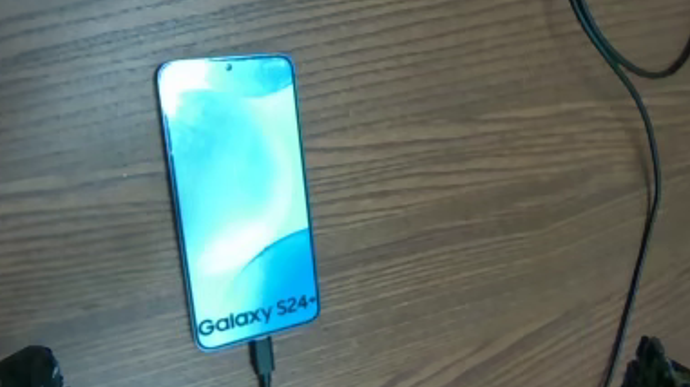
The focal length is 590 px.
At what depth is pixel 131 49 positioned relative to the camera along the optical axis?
29.9cm

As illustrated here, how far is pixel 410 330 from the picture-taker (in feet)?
1.308

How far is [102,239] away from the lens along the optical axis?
0.303m

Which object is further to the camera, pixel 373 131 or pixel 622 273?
pixel 622 273

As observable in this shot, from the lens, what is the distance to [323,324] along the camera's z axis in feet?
1.205

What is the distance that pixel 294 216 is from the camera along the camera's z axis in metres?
0.341

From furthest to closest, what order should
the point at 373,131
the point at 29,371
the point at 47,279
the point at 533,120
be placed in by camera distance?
the point at 533,120 > the point at 373,131 > the point at 47,279 > the point at 29,371

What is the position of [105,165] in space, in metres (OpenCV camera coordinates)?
(-0.121, -0.014, 0.300)

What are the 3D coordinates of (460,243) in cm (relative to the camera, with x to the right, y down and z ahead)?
(8.1, 3.4, 41.0)

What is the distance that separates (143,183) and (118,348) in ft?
0.289

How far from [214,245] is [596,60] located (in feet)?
1.069

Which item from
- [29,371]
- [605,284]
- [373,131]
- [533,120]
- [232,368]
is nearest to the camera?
[29,371]

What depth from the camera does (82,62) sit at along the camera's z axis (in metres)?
0.289

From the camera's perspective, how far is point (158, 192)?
313mm

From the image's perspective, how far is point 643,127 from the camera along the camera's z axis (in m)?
0.488

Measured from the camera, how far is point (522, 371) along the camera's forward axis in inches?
17.73

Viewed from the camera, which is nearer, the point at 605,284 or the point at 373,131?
the point at 373,131

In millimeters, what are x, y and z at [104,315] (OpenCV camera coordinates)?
(-125, 63, 308)

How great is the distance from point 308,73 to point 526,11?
0.580 ft

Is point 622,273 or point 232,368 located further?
point 622,273

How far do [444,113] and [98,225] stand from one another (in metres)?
0.223

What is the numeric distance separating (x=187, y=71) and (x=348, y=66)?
99 mm

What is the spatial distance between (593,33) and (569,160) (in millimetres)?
97
